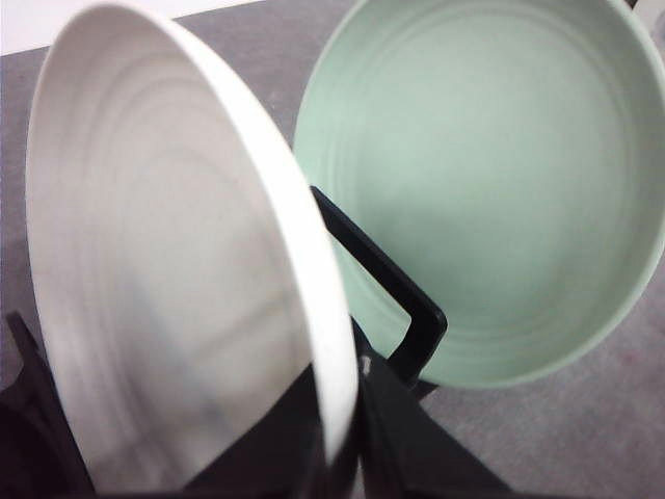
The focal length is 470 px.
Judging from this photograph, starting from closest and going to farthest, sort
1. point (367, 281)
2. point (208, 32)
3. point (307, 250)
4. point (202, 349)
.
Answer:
point (307, 250) → point (202, 349) → point (367, 281) → point (208, 32)

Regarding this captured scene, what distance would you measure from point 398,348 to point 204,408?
0.106 m

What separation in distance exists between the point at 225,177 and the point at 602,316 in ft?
0.514

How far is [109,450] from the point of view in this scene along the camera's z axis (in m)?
0.215

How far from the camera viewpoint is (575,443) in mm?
265

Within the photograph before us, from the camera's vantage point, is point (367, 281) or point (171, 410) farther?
point (367, 281)

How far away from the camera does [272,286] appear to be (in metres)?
0.147

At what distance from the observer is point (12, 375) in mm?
276

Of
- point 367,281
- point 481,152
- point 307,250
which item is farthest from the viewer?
point 367,281

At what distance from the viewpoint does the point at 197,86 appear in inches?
5.45

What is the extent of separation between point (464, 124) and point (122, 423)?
0.222m

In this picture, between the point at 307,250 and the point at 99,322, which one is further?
the point at 99,322

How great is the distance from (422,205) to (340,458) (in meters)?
0.196

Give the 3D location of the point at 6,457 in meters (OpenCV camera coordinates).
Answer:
(-0.176, 0.109, 0.244)

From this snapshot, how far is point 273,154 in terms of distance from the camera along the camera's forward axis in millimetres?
96

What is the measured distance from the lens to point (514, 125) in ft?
0.757

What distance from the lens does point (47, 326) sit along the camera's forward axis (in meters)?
0.236

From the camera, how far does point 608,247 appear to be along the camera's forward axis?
0.650 feet

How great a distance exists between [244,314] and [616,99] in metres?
0.169

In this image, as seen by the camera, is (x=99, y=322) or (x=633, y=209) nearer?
(x=633, y=209)

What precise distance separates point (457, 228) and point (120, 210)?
168 millimetres

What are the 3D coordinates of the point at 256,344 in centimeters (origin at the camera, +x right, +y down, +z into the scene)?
(-3.0, 3.1, 15.5)

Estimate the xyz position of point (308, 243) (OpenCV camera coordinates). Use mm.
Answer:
(-8, -1, 93)
